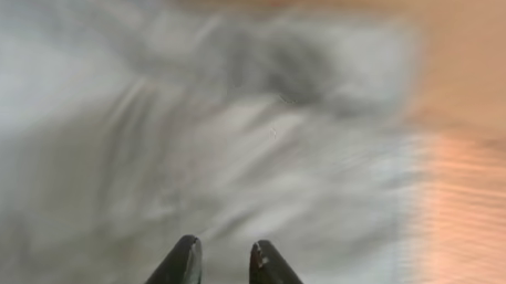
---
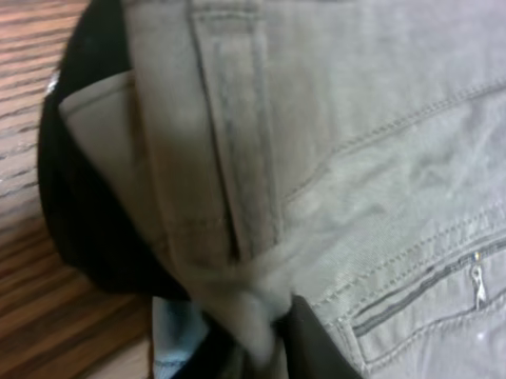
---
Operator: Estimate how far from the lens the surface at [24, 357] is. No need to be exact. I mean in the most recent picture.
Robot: That's 9 cm.
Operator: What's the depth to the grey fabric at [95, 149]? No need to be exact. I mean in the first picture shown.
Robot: The depth is 22 cm.
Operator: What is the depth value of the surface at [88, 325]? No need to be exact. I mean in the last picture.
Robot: Around 10 cm.
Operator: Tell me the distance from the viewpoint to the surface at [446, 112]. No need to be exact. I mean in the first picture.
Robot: Depth: 25 cm.
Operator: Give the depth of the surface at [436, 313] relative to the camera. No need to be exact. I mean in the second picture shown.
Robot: 12 cm from the camera.
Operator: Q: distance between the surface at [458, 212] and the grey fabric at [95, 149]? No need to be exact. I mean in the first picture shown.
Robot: About 25 cm apart.
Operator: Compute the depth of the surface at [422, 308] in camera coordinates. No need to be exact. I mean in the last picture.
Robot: I'd say 12 cm.
